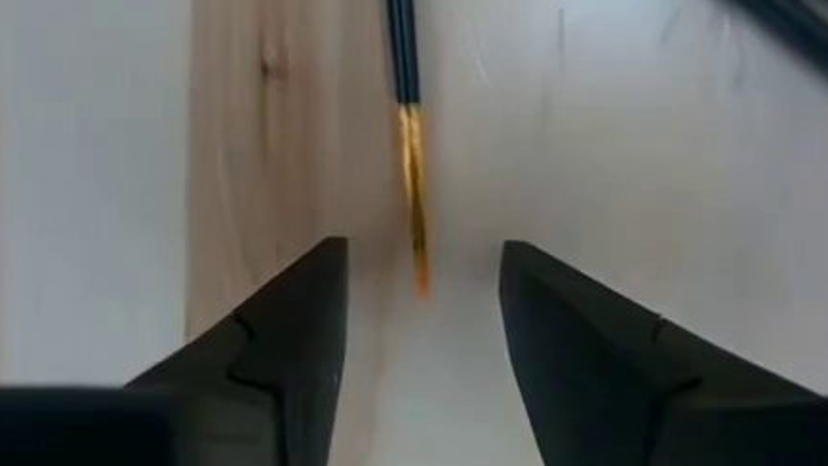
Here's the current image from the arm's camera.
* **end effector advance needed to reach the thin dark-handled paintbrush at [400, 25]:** 0.4 in.
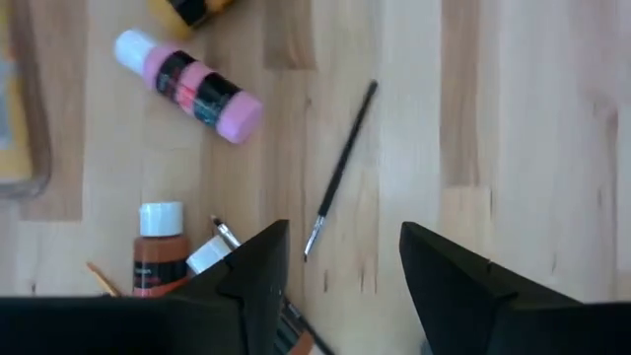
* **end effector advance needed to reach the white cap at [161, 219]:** 3.5 in.
